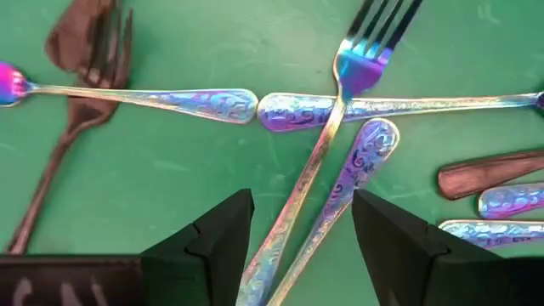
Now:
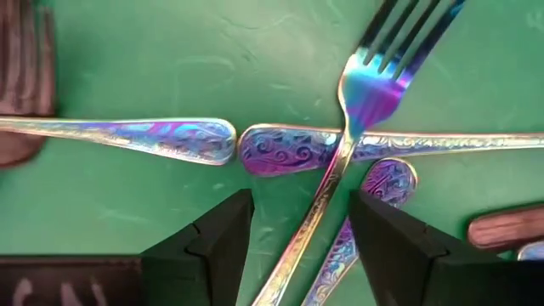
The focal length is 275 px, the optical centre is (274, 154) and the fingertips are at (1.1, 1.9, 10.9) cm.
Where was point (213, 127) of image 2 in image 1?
[240, 95]
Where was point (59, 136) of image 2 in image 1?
[128, 102]
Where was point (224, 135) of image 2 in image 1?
[248, 101]
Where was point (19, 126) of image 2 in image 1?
[99, 95]
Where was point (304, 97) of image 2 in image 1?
[308, 72]
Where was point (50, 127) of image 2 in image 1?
[122, 96]
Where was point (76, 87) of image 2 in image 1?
[142, 66]
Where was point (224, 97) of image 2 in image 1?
[248, 72]
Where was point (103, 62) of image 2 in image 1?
[161, 48]
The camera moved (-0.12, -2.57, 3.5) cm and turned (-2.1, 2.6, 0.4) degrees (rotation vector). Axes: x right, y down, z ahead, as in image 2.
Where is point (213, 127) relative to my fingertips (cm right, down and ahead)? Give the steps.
Match in image 1: (240, 95)
Lens distortion: small
Corrected for the turn = (240, 95) rotated by (2.1, -2.6, -0.4) degrees = (226, 84)
Shift in y = 84 - 127 = -43 px
Pixels from centre = 84 - 154 = -70 px
Depth = (focal length * move down - pixels from centre * move ahead) / shift = (275 * (-2.57) - (-70) * 3.5) / (-43) = (-706.75 - (-245)) / (-43) = -461.75 / (-43) = 10.7 cm
Right of the camera = (x - centre x) * depth / focal length = (213 - 274) * 10.7 / 275 = -2.4 cm
Down from the camera = (y - centre y) * depth / focal length = (127 - 154) * 10.7 / 275 = -1.1 cm
Offset = (right, down, depth) - fingertips = (-2.4, -1.1, 10.7) - (1.1, 1.9, 10.9) = (-3.5, -3.0, -0.2) cm
Between the fingers? no
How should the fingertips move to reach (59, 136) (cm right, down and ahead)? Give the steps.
Match in image 1: (128, 102)
Lens distortion: small
Corrected for the turn = (128, 102) rotated by (2.1, -2.6, -0.4) degrees = (110, 91)
Shift in x = 110 - 59 = 51 px
Pixels from centre = 110 - 274 = -164 px
Depth = (focal length * move right - pixels from centre * move ahead) / shift = (275 * (-0.12) - (-164) * 3.5) / 51 = (-33 - (-574)) / 51 = 541 / 51 = 10.6 cm
Right of the camera = (x - centre x) * depth / focal length = (59 - 274) * 10.6 / 275 = -8.3 cm
Down from the camera = (y - centre y) * depth / focal length = (136 - 154) * 10.6 / 275 = -0.7 cm
Offset = (right, down, depth) - fingertips = (-8.3, -0.7, 10.6) - (1.1, 1.9, 10.9) = (-9.4, -2.6, -0.3) cm
Between the fingers? no
